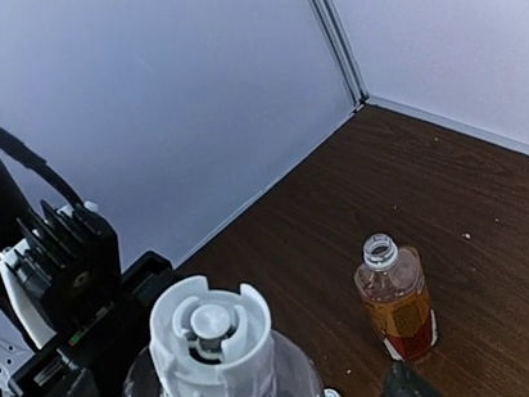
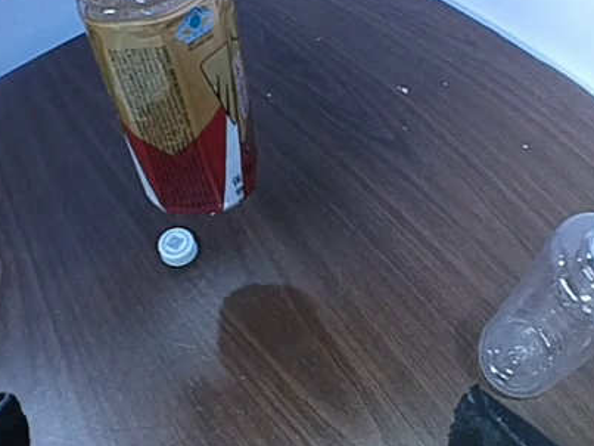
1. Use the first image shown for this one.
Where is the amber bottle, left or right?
right
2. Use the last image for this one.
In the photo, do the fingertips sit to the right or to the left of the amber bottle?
right
